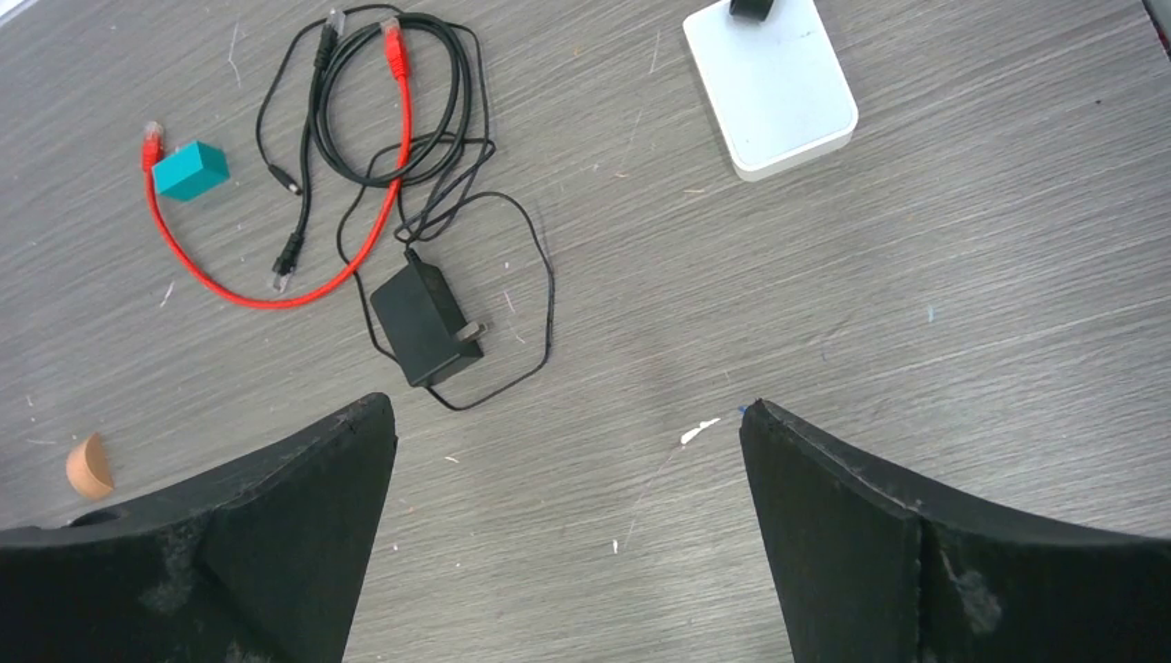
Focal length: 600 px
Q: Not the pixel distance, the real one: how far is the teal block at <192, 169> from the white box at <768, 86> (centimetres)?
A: Approximately 42.6 centimetres.
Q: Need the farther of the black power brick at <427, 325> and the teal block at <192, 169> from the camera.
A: The farther one is the teal block.
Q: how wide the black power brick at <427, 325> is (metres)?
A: I'd estimate 0.050 metres.
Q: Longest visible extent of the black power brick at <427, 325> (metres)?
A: I'd say 0.076 metres.
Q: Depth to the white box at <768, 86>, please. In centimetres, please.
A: Around 33.6 centimetres.
